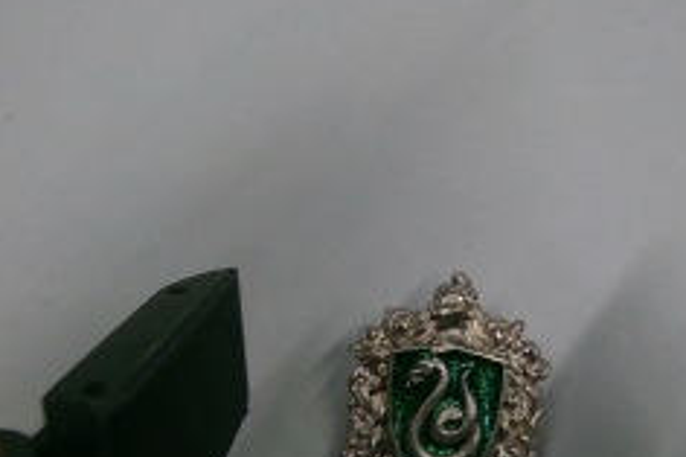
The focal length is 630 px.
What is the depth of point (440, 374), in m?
0.110
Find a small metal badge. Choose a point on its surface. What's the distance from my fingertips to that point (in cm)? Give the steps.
Where the fingertips would meet: at (481, 307), depth ≈ 11.4 cm
Small metal badge: at (452, 374), depth ≈ 11.1 cm
Forward = object depth - fingertip depth = 11.1 - 11.4 = -0.3 cm
Right of the fingertips ≈ -0.5 cm
Down from the fingertips ≈ 1.2 cm
Straight-line distance = sqrt(forward^2 + right^2 + down^2) = sqrt((-0.3)^2 + (-0.5)^2 + 1.2^2) = 1.3 cm
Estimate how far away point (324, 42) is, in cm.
14.9
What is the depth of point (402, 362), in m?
0.111
